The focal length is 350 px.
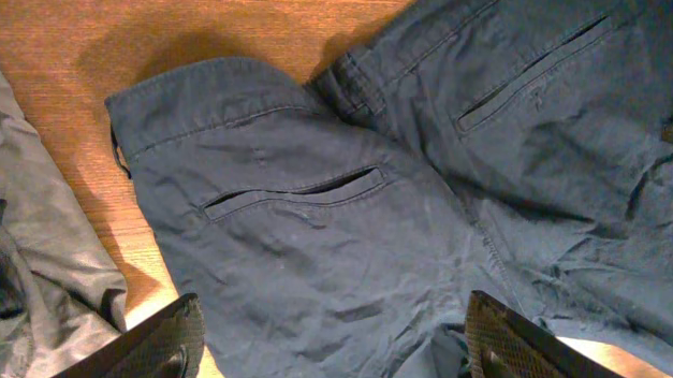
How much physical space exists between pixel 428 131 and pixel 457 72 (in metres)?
0.049

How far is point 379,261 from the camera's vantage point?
0.952ft

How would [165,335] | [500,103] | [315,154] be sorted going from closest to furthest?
1. [165,335]
2. [315,154]
3. [500,103]

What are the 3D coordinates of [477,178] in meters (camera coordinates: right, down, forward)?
(0.113, -0.008, 0.279)

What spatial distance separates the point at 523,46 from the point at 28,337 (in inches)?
15.85

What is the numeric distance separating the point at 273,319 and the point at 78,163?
0.186 m

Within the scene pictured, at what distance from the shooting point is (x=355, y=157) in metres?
0.223

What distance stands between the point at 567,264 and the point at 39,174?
41.2 cm

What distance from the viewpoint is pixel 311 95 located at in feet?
0.852

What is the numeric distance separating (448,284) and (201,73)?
0.792ft

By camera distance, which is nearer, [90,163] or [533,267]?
[90,163]

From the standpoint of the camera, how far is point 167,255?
266 millimetres

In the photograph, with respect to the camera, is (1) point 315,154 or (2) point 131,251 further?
(2) point 131,251

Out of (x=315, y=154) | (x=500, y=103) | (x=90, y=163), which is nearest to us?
(x=315, y=154)

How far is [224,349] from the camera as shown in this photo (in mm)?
285

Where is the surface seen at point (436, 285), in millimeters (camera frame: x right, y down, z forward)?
(85, 82, 295)

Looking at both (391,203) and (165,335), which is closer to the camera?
(165,335)

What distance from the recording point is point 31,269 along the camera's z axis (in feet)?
0.782

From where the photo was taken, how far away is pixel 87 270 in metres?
0.248

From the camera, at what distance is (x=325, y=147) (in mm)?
219

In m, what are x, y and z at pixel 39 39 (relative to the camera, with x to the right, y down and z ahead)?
(-0.195, -0.098, 0.227)

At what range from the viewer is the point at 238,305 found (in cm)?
28.0

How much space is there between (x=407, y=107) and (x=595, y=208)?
0.195 m
